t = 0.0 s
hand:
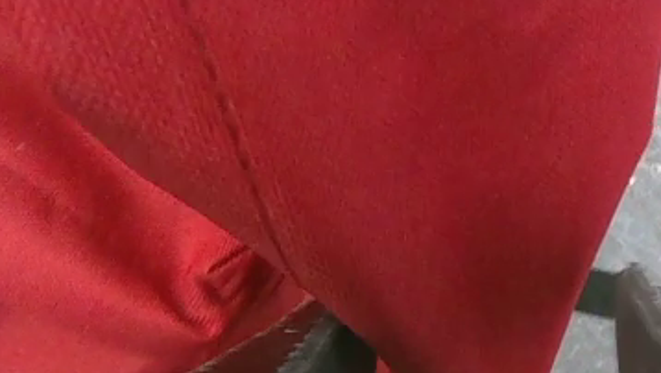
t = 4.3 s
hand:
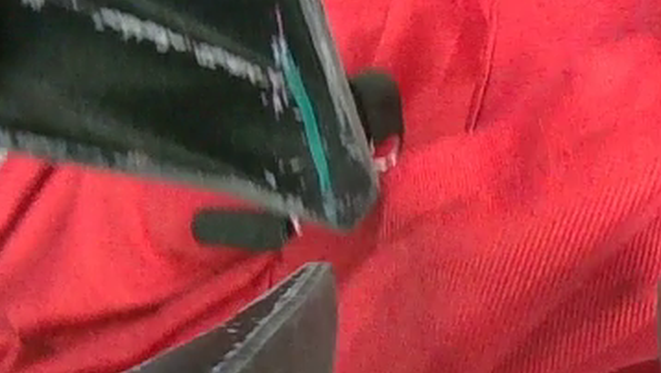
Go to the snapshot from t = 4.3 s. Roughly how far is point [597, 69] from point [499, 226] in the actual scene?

Approx. 4 centimetres

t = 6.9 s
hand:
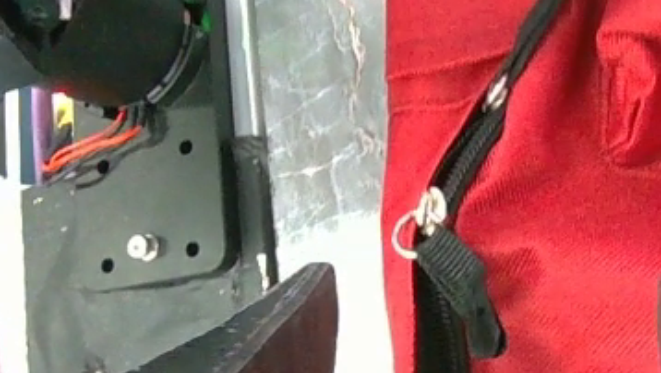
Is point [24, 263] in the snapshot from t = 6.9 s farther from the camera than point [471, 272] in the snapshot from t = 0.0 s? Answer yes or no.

Yes

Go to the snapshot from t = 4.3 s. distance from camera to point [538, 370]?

Approx. 16 centimetres

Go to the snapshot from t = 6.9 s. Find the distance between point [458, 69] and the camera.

Approx. 24 centimetres

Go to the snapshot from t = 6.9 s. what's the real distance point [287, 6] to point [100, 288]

Approx. 13 centimetres

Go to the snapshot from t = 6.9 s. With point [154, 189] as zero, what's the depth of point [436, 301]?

Approx. -14 centimetres

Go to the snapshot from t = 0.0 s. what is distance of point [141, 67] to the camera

Approx. 9 centimetres

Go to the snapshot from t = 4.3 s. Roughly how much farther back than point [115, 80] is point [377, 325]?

Approx. 3 centimetres

